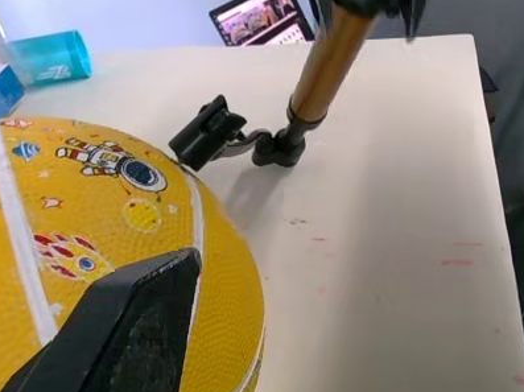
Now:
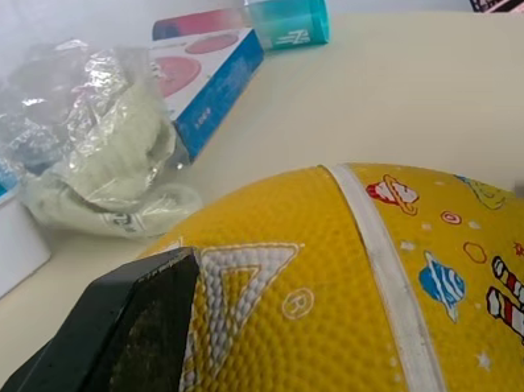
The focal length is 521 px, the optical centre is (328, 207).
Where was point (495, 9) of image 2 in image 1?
[245, 45]
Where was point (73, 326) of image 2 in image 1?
on the gripper
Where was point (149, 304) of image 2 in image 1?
on the gripper
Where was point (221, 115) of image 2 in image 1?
out of view
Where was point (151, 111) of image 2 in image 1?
out of view
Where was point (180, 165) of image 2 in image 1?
out of view
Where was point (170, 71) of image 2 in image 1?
out of view
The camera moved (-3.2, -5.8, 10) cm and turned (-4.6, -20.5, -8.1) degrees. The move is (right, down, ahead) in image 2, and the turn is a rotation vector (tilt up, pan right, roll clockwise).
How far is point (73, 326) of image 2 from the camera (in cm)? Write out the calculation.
In image 1: it moves with the camera, so can't triangulate
Estimated depth ≈ 6.7 cm
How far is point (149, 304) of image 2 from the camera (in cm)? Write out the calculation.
In image 1: it moves with the camera, so can't triangulate
Estimated depth ≈ 7.9 cm
